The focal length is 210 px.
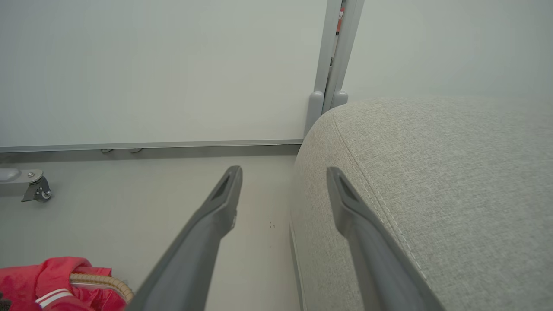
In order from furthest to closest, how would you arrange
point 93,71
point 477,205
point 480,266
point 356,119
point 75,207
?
point 75,207, point 93,71, point 356,119, point 477,205, point 480,266

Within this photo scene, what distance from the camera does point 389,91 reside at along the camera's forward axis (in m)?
0.589

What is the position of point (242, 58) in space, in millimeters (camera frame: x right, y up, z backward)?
(-80, 224, -495)

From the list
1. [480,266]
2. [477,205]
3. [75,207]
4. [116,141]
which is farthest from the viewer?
[116,141]

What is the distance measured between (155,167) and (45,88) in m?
0.318

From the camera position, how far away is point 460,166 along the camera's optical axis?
0.601 ft

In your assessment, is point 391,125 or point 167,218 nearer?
point 391,125

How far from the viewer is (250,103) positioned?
569 millimetres

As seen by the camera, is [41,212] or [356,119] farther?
[41,212]

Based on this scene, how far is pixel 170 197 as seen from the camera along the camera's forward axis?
564 millimetres

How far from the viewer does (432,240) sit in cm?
14.7

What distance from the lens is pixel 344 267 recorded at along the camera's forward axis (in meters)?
0.183

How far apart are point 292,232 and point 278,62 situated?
38.4cm

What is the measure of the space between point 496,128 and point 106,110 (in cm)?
75.4

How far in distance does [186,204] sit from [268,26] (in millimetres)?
474

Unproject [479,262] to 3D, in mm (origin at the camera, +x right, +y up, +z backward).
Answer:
(129, -69, -128)

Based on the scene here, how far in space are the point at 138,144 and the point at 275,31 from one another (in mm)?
493

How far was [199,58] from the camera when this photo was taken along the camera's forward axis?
483 mm

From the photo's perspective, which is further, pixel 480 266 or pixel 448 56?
pixel 448 56

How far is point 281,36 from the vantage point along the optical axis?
1.551ft

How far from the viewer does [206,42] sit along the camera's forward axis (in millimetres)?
464

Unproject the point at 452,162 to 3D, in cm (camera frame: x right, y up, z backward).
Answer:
(15.9, -0.7, -18.7)

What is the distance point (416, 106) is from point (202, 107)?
0.480 m
